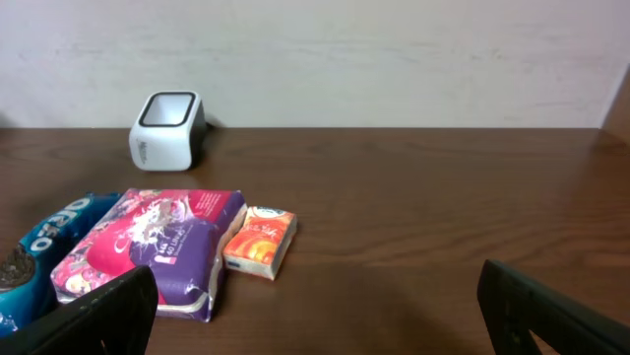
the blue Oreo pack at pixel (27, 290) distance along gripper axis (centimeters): 11.8
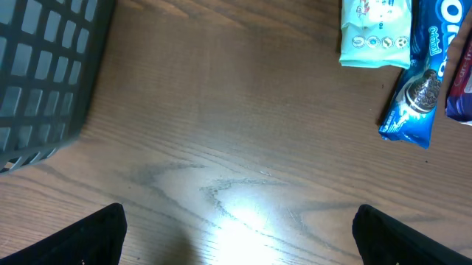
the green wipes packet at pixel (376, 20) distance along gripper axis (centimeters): 21.6
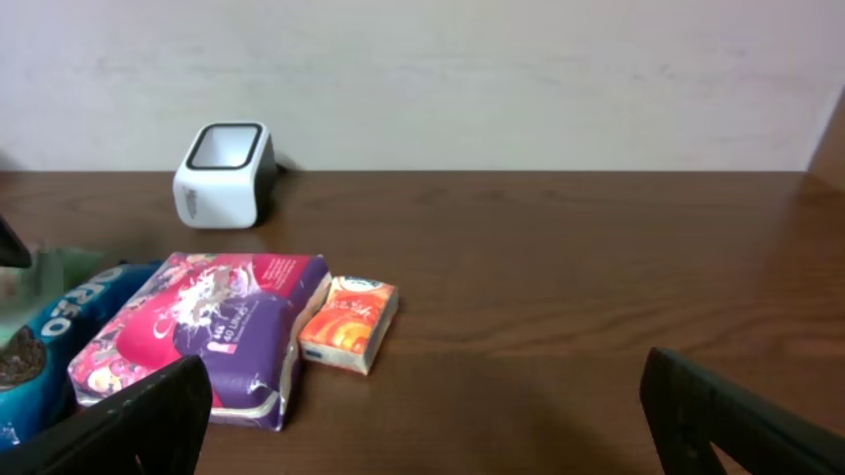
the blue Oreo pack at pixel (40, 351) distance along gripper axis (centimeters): 13.7
